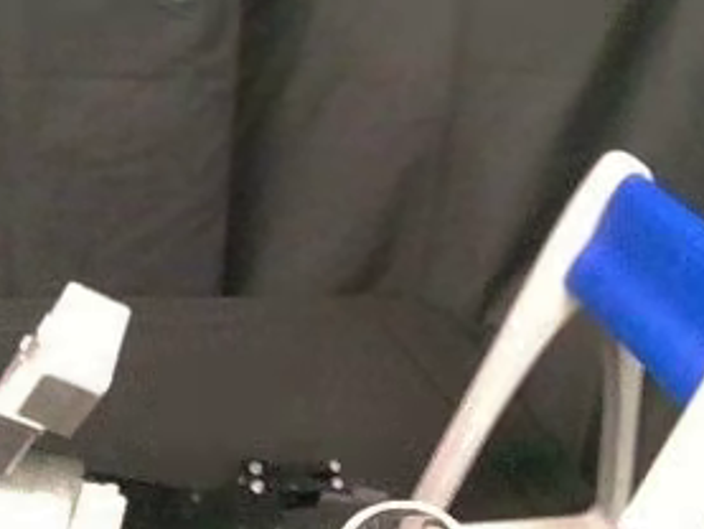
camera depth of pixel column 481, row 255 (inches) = 36
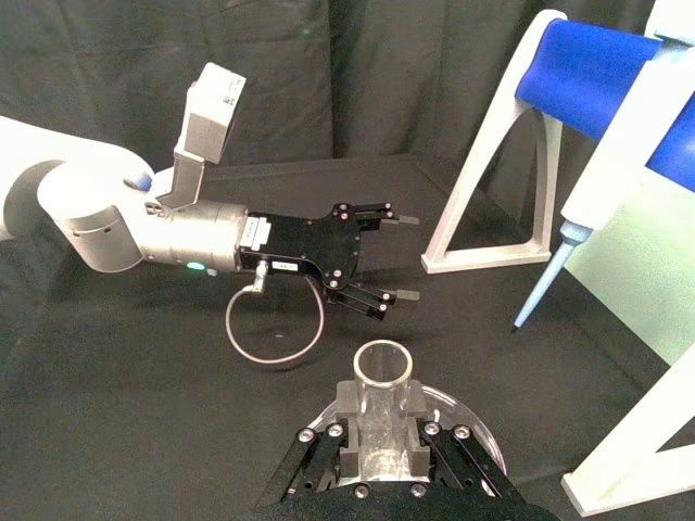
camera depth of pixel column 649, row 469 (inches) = 12
